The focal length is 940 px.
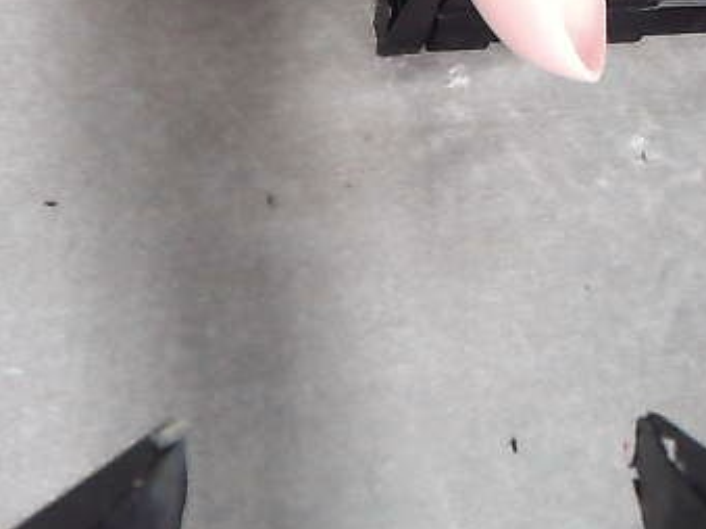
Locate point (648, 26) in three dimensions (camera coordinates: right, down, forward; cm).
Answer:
(11.6, -9.3, 36.0)

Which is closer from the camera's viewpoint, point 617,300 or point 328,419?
point 328,419

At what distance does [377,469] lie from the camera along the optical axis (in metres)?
0.333

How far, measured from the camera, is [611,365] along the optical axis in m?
0.350

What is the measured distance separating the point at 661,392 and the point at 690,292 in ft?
0.133

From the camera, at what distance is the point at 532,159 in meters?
0.355

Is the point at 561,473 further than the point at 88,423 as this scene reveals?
Yes

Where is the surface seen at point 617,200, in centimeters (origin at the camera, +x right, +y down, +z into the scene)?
(10.2, -2.4, 35.8)

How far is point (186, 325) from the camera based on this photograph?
329mm

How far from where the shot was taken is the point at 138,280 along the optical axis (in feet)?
1.076

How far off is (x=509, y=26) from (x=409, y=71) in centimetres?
11.5

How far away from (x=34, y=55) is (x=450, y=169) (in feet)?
0.497

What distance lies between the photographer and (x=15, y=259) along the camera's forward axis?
1.059ft

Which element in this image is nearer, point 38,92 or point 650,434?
point 650,434

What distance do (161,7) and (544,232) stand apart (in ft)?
0.532

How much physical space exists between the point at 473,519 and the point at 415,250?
0.319 feet

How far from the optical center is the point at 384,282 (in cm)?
34.1

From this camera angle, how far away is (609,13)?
34.3 cm

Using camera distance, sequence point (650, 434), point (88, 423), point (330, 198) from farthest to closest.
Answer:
point (330, 198) > point (88, 423) > point (650, 434)

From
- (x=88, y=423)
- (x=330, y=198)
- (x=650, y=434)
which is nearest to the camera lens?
(x=650, y=434)

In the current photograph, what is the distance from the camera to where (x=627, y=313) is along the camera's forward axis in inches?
13.92

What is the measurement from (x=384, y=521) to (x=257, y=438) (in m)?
0.053

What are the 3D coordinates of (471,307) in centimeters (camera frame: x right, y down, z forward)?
(4.3, 1.6, 34.5)
